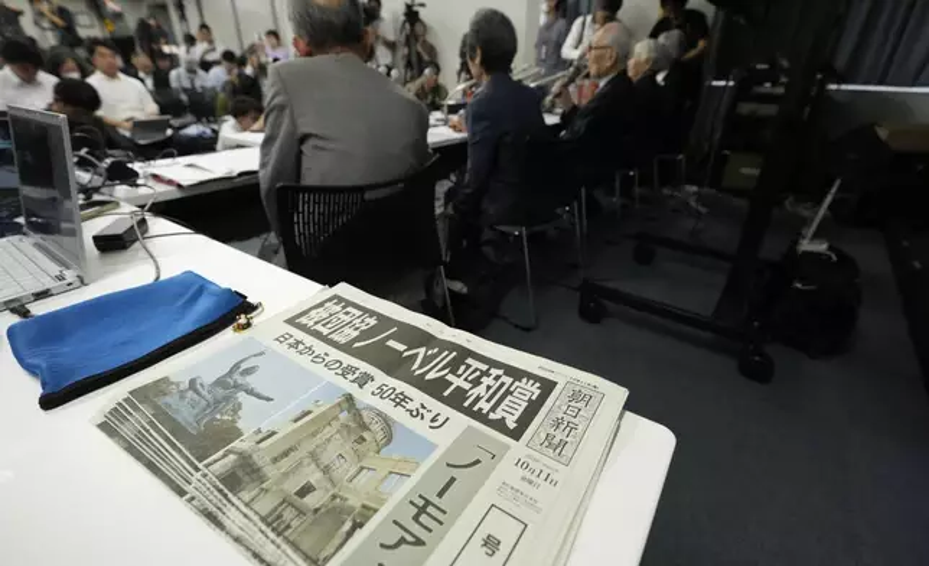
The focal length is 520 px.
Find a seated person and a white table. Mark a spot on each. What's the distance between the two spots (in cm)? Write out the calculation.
Seated person: pixel (492, 124), depth ≈ 217.9 cm
White table: pixel (432, 137), depth ≈ 266.2 cm
Difference in the image plane ≈ 29.5 cm
Depth difference = 266.2 − 217.9 = 48.3 cm
Straight-line distance = √(difference in the image plane² + depth difference²) = √(29.5² + 48.3²) = 56.6 cm
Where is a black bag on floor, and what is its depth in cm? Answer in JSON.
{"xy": [818, 302], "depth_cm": 206.8}
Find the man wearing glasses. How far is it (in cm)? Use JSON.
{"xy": [605, 104], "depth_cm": 247.5}
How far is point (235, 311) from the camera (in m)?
1.013
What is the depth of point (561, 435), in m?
0.808
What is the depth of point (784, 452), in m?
1.723
